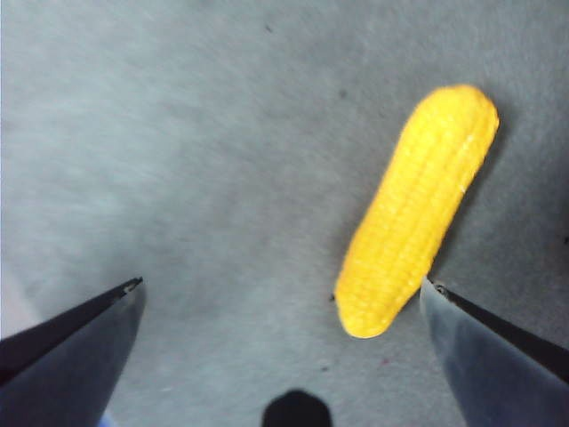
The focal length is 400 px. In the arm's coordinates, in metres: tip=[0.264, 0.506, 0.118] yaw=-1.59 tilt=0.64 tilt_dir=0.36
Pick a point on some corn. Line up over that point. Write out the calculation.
Corn: at (417, 209)
Where the gripper would land: (335, 294)
Gap right in the image ≈ 0.044 m
Gap up in the image ≈ 0.039 m
Image right, in the arm's axes = (cos(yaw), sin(yaw)) = (cos(-1.59), sin(-1.59)) = (-0.019, -1.000)
Image up, in the arm's axes = (-sin(yaw), cos(yaw)) = (1.000, -0.019)
Move = gap right × image right + gap up × image up = 0.044 × (-0.019, -1.000) + 0.039 × (1.000, -0.019) = (0.038, -0.045) m
New position = tip + move = (0.264, 0.506) + (0.038, -0.045) = (0.302, 0.461) m
Distance to move = √(0.038² + (-0.045)²) = 0.059 m
Lined up already (within 0.02 m)? 0.059 ≥ 0.02, so no
